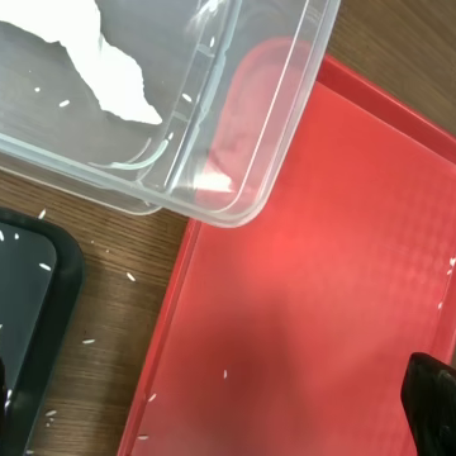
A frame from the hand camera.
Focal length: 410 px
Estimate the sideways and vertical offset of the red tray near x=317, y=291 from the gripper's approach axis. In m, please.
right: 0.088 m, down: 0.116 m
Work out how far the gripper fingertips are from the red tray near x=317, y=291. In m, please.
approx. 0.248 m
